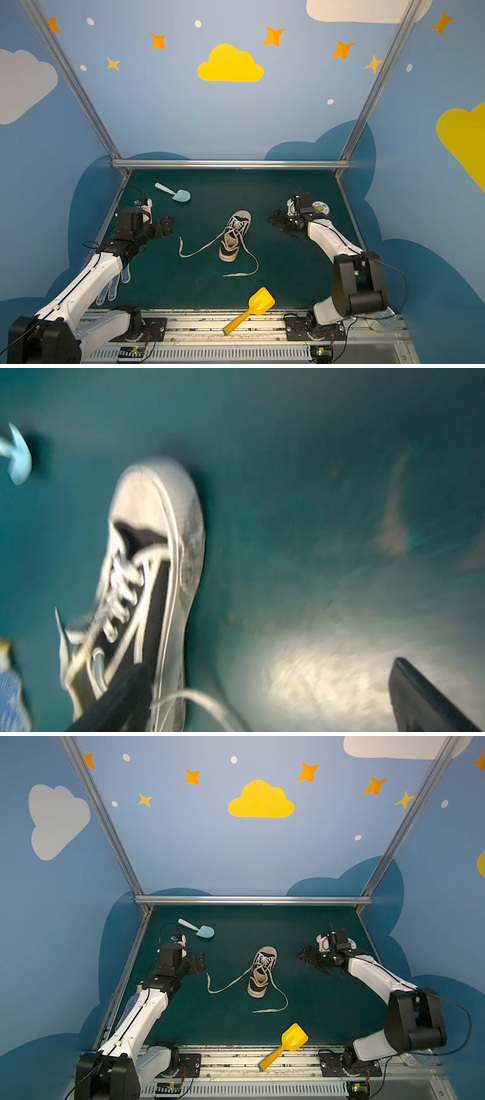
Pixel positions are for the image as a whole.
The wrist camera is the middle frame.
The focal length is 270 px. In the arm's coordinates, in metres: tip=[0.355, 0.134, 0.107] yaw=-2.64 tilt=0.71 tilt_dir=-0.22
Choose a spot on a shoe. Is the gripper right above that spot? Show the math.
Shoe: at (150, 569)
Where the gripper would land: (340, 600)
Error right in the picture ≈ -0.132 m
Error up in the picture ≈ 0.012 m
Picture right, in the arm's axes = (cos(yaw), sin(yaw)) = (cos(-2.64), sin(-2.64)) = (-0.877, -0.481)
Picture up, in the arm's axes = (-sin(yaw), cos(yaw)) = (0.481, -0.877)
Move = error right * picture right + error up * picture up = -0.132 * (-0.877, -0.481) + 0.012 * (0.481, -0.877) = (0.122, 0.053) m
Goal = tip + move = (0.355, 0.134) + (0.122, 0.053) = (0.477, 0.187) m
Length of the move = sqrt(0.122^2 + 0.053^2) = 0.133 m
Lined up (within 0.02 m)? 0.133 >= 0.02, so no
